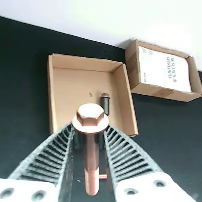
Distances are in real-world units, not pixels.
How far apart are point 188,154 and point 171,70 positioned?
0.24 m

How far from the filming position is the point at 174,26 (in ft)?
1.64

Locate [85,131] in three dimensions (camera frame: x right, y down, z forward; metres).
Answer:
(-0.009, 0.018, 0.115)

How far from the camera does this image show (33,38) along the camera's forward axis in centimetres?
45.4

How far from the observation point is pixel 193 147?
536 millimetres

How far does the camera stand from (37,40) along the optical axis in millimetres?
457

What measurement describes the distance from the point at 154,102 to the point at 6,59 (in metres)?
0.38

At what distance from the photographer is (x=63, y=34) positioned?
49.4cm

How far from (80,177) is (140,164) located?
12.97 inches

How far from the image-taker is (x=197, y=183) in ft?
1.64

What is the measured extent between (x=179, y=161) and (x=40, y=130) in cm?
35.7

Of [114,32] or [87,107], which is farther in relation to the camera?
[114,32]

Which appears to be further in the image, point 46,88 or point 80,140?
point 46,88

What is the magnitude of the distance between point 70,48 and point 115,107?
190 mm

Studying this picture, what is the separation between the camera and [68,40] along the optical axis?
49.5 cm

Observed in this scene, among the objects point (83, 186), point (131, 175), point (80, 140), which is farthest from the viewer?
point (83, 186)

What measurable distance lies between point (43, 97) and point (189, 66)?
0.46m

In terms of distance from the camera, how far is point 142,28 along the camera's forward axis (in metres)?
0.50

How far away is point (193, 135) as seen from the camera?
1.812 feet

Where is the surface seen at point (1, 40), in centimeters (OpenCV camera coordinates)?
(-21.6, -13.0, 42.0)

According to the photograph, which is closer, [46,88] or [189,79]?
[46,88]

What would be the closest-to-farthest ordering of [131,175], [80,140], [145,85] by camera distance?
[131,175], [80,140], [145,85]

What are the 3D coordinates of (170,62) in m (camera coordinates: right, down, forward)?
(0.205, -0.114, 0.560)
